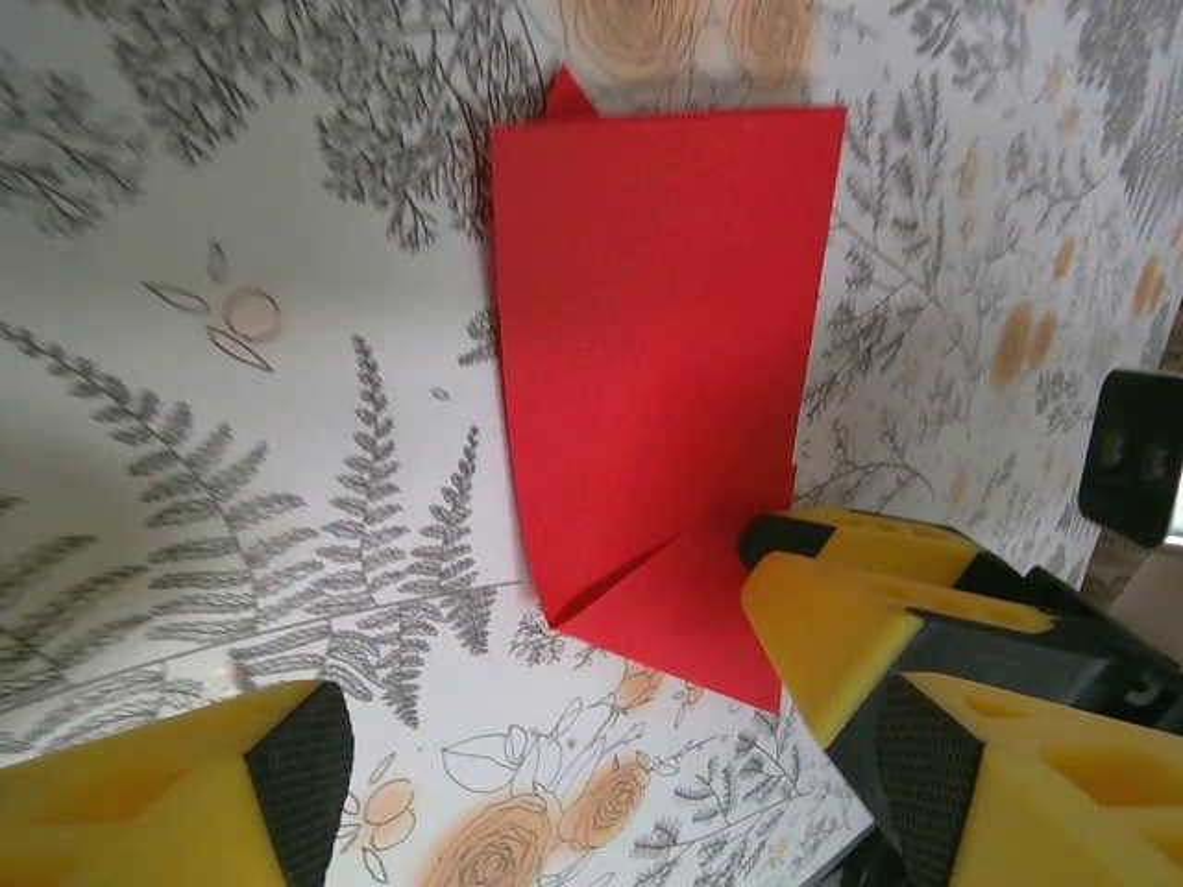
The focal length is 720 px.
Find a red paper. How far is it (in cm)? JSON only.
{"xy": [658, 241], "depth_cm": 14.5}
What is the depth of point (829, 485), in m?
0.234
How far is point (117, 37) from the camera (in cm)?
8.2
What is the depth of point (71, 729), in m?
0.100
